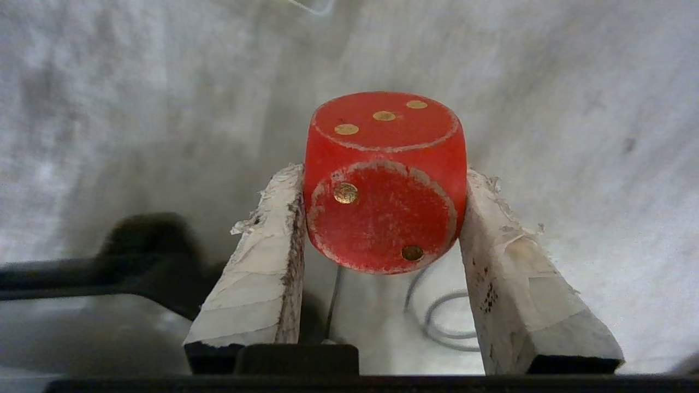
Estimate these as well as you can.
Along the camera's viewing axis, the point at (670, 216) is 526 millimetres out.
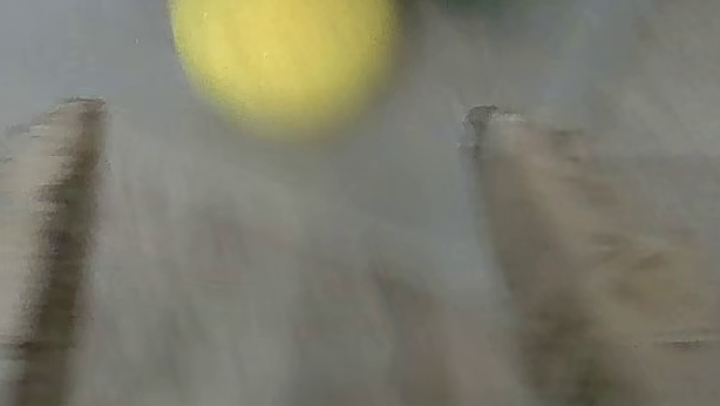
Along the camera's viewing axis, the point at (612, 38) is 250 millimetres out.
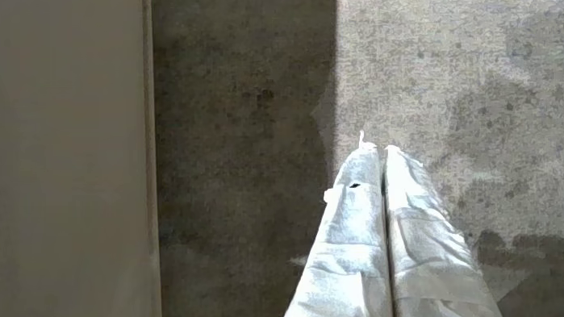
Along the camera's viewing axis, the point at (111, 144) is 305 millimetres out.
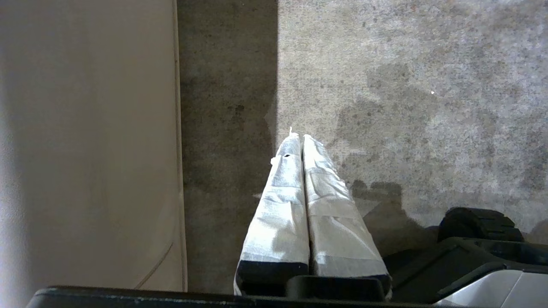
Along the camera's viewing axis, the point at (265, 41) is 502 millimetres out.
